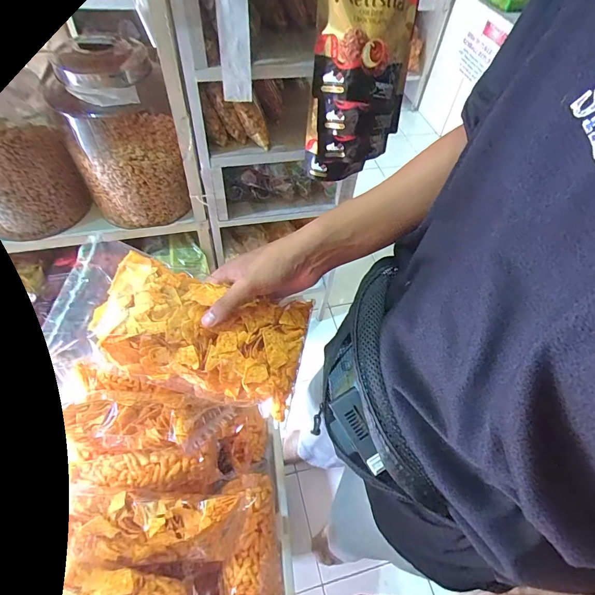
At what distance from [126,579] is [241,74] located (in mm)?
758

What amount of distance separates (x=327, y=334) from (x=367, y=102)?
2.083 feet

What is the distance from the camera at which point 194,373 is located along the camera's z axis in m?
0.362

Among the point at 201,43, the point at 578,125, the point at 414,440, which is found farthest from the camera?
the point at 201,43

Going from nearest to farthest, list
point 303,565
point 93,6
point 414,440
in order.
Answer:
point 414,440 < point 303,565 < point 93,6

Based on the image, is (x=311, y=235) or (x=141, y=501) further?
(x=141, y=501)

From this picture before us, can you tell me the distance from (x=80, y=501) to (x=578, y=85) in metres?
0.568

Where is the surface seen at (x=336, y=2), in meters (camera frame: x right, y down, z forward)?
(0.063, -0.474, 0.596)

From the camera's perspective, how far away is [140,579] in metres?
0.416

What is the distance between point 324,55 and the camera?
0.624m

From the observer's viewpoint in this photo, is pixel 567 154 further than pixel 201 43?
No

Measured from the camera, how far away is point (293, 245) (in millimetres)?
353

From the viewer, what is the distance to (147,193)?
2.835 ft

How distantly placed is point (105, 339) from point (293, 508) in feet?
3.367

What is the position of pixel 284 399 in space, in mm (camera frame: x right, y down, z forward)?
(-13, 105, 382)

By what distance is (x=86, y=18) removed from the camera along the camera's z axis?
1648 millimetres

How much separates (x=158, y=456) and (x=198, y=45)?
25.80 inches

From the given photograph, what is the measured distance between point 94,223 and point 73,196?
7.3cm

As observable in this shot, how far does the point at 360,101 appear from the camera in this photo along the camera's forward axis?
66.9cm

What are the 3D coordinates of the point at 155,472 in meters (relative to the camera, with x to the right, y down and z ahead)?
(-0.180, 0.222, 0.469)

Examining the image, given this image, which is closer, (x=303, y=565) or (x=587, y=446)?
(x=587, y=446)

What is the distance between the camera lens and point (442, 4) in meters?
2.177

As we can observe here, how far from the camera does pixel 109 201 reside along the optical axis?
2.889 ft
